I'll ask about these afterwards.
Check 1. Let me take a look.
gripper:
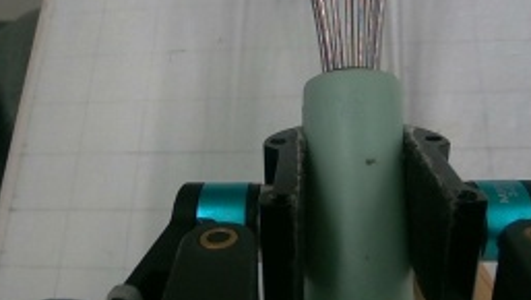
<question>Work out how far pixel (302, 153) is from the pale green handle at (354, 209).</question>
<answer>1.5 centimetres</answer>
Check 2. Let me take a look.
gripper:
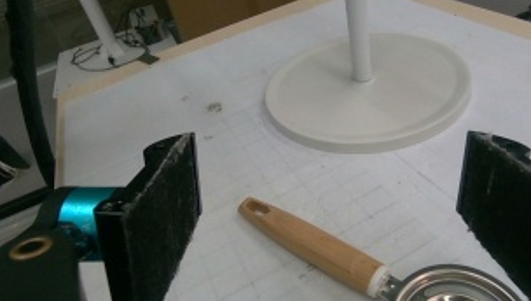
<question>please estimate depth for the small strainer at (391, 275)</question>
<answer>21.9 centimetres</answer>
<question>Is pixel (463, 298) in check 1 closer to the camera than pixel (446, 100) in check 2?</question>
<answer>yes</answer>
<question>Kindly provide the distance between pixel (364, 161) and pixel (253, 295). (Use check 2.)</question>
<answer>13.8 centimetres</answer>
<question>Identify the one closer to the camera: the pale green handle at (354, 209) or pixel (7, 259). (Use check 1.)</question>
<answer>the pale green handle at (354, 209)</answer>
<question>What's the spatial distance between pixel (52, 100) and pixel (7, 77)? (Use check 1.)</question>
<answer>12.7 centimetres</answer>
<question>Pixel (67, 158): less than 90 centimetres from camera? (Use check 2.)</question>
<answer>yes</answer>
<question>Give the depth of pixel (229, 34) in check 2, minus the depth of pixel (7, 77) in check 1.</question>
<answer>34.9 centimetres</answer>
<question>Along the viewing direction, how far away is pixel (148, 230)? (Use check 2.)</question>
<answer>7.6 centimetres</answer>
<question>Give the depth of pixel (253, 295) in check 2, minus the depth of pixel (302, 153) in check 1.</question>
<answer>15.6 centimetres</answer>
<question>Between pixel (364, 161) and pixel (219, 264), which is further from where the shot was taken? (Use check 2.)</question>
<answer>pixel (364, 161)</answer>
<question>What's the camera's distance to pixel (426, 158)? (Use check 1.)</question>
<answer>7.9 centimetres</answer>
